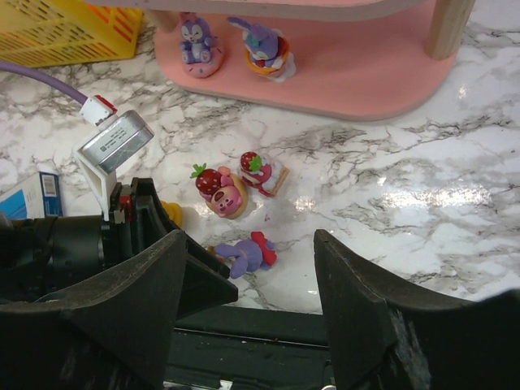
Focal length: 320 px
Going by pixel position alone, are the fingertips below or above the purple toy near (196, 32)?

Below.

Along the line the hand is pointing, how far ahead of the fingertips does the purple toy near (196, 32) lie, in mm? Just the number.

320

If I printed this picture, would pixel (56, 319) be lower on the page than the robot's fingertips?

Yes.

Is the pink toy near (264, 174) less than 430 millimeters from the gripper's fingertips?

Yes.

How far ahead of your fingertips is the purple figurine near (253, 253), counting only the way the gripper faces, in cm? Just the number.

9.5

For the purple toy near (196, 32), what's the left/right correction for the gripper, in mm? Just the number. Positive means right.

-72

